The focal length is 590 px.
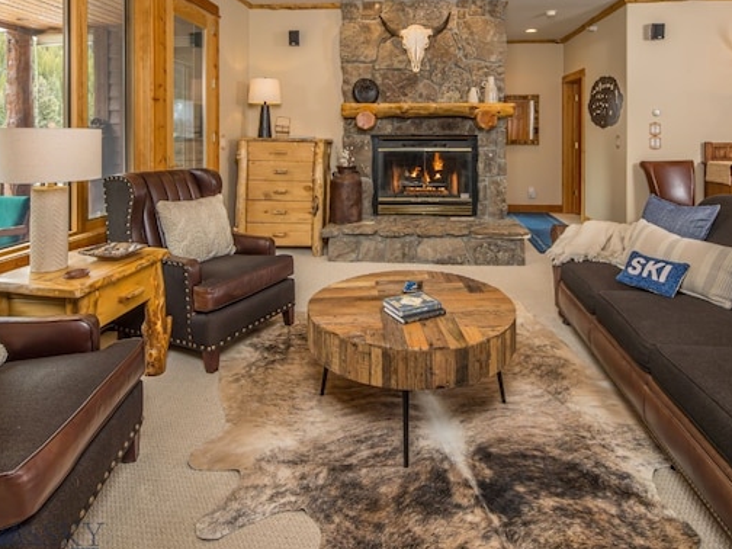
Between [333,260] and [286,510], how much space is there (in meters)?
3.84

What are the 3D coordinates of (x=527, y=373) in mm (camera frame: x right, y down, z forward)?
(799, 490, 2887)

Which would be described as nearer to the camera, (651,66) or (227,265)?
(227,265)

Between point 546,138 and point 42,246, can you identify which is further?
point 546,138

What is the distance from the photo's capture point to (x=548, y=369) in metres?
2.94

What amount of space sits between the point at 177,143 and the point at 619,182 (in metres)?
4.53

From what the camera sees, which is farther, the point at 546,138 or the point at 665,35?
the point at 546,138

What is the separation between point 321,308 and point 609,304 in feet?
4.27

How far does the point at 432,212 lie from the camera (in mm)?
6276

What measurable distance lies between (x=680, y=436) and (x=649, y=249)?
148cm

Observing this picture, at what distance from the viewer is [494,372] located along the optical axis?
217 cm

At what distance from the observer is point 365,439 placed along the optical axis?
89.7 inches

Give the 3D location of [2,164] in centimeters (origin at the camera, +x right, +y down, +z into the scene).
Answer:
(-137, -41, 228)

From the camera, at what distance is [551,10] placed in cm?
652

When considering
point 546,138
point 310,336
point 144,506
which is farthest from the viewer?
point 546,138

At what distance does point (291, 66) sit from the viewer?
21.2 feet

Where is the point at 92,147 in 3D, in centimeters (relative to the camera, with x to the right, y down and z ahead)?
(-113, -53, 250)

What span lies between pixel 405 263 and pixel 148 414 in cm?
330

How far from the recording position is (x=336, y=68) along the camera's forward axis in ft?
20.8

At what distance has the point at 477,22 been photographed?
5.97 meters

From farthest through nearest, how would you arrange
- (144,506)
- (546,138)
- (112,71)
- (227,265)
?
(546,138), (112,71), (227,265), (144,506)

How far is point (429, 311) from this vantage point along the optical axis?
2394mm

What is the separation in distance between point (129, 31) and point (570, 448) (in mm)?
3942
